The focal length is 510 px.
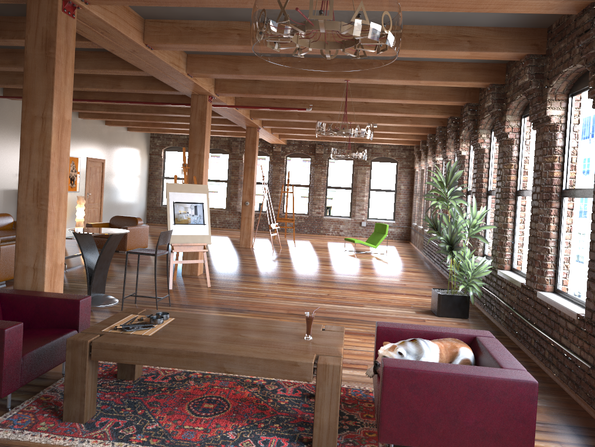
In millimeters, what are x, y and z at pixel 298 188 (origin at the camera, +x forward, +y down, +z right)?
(18027, -378, 51)

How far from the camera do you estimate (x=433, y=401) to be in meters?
2.93

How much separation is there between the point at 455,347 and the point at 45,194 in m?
3.50

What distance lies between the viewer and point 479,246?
321 inches

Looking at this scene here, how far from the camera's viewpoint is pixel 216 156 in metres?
18.4

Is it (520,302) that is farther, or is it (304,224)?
(304,224)

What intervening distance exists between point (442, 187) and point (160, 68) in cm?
407

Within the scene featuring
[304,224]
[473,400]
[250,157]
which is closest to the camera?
[473,400]

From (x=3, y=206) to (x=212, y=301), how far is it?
259 inches

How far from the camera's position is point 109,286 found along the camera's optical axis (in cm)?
753

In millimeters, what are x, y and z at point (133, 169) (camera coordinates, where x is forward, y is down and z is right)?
(17232, -1003, -5476)

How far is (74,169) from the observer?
13.6 metres

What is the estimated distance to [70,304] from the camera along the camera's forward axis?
13.6ft

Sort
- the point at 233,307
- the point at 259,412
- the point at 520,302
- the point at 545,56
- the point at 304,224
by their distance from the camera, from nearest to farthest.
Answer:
the point at 259,412, the point at 545,56, the point at 520,302, the point at 233,307, the point at 304,224

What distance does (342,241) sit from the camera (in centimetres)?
1649

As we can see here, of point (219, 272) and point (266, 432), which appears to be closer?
point (266, 432)

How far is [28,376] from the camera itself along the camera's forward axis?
11.5ft

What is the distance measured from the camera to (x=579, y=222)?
15.6ft

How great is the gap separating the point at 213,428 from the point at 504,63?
226 inches

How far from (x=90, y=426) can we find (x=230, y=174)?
597 inches

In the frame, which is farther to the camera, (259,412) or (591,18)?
(591,18)

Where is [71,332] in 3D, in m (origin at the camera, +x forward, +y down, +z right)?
(4.04, 1.04, -1.77)

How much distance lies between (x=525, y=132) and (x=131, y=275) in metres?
6.36
